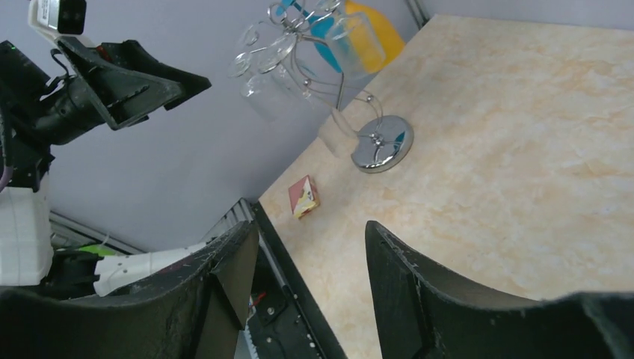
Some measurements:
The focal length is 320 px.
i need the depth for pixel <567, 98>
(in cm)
~52.6 centimeters.
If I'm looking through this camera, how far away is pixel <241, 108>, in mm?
~832 millimeters.
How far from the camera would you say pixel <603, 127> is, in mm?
~469 millimeters.
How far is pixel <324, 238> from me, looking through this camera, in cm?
~68.0 centimeters.
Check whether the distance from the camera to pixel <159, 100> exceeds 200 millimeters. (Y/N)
Y.
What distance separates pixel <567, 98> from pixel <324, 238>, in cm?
~49.6 centimeters.
